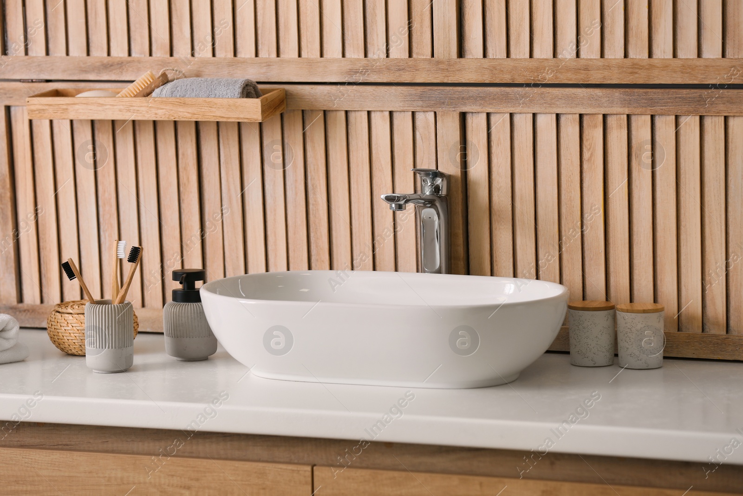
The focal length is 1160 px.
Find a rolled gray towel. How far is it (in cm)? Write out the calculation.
Pixel: (210, 89)
Endpoints: (154, 90), (260, 90)
Span in the image = 260 - 154 = 106 px
Actual span ~ 17.5 cm
Distance from the camera = focal length * actual span / span in the image = 1160 * 17.5 / 106 = 191.5 cm
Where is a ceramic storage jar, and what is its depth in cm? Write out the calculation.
Pixel: (591, 333)
Endpoints: (590, 301), (592, 366)
Span in the image = sqrt((592 - 590)**2 + (366 - 301)**2) = 65 px
Actual span ~ 10.3 cm
Distance from the camera = focal length * actual span / span in the image = 1160 * 10.3 / 65 = 183.8 cm
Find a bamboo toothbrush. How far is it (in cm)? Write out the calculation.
Pixel: (115, 268)
Endpoints: (112, 302), (120, 241)
Span in the image = sqrt((120 - 112)**2 + (302 - 241)**2) = 62 px
Actual span ~ 10.2 cm
Distance from the camera = focal length * actual span / span in the image = 1160 * 10.2 / 62 = 190.8 cm
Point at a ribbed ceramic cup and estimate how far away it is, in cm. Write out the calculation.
Pixel: (109, 336)
Endpoints: (108, 300), (110, 373)
Span in the image = sqrt((110 - 108)**2 + (373 - 300)**2) = 73 px
Actual span ~ 11.6 cm
Distance from the camera = focal length * actual span / span in the image = 1160 * 11.6 / 73 = 184.3 cm
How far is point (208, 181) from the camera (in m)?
2.08
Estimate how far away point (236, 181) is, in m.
2.07
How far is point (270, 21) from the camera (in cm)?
203.2
